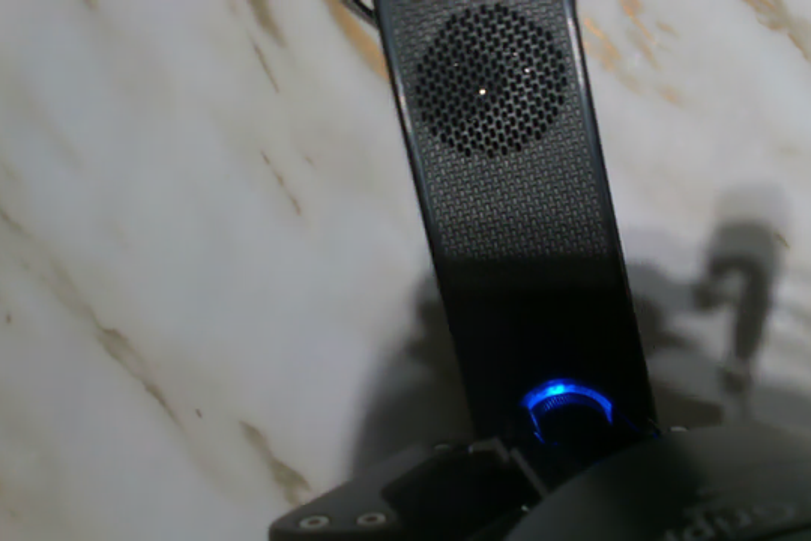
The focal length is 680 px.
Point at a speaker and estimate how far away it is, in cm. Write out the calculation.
Location: (484, 57)
Opposite edges: (426, 231), (609, 195)
Span in pixels = sqrt((609 - 426)^2 + (231 - 195)^2) = 187 px
True span ≈ 5.8 cm
Depth = focal length * true span / span in pixels = 680 * 5.8 / 187 = 21.1 cm
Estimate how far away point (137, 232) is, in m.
0.277
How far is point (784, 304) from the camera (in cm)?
26.5
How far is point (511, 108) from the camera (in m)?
0.209
